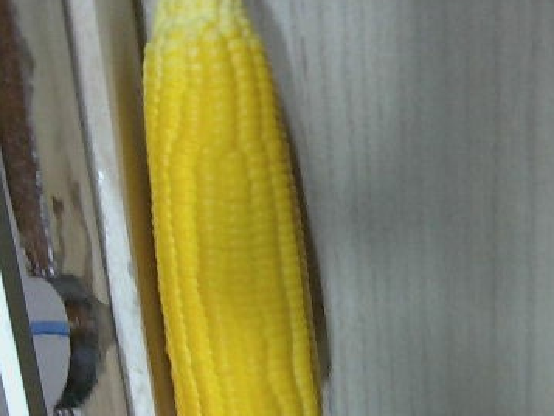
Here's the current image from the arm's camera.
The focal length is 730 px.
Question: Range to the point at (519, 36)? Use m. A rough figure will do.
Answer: Close to 0.22 m.

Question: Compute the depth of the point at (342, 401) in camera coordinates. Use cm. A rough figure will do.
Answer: Its depth is about 25 cm.

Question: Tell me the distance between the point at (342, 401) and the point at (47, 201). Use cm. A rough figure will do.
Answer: I'd say 12 cm.

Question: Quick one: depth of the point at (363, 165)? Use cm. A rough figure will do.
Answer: That's 23 cm.

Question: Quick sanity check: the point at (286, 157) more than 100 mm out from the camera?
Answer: yep

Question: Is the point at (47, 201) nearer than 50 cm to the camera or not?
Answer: yep

